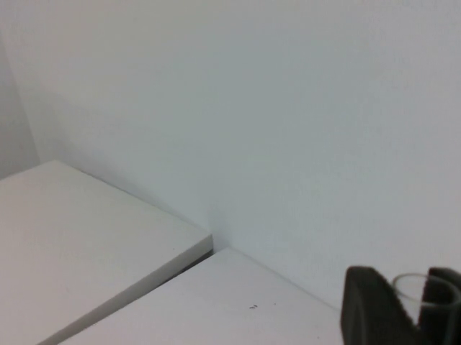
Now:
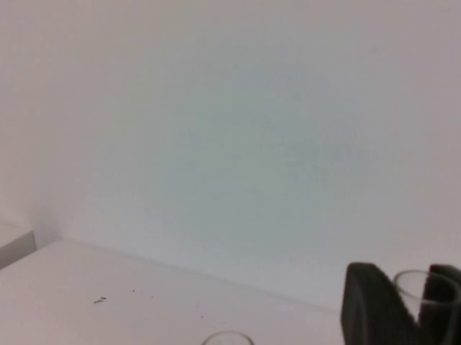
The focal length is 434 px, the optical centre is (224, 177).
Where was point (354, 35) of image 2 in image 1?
out of view
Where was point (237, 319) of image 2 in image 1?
out of view
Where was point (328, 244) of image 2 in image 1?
hidden
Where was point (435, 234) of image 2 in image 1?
out of view
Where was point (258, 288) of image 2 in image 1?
hidden
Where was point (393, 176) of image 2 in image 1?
out of view
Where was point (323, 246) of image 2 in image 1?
hidden
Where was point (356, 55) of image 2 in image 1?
out of view
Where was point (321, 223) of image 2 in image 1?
hidden
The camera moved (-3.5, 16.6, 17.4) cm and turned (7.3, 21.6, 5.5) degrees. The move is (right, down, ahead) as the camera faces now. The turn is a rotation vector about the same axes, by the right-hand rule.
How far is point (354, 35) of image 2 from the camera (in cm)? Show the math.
Same point in image 1: out of view, so can't triangulate
Depth by eye ≈ 34.7 cm
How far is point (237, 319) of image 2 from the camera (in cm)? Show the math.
Same point in image 1: out of view, so can't triangulate
Depth by eye ≈ 40.2 cm
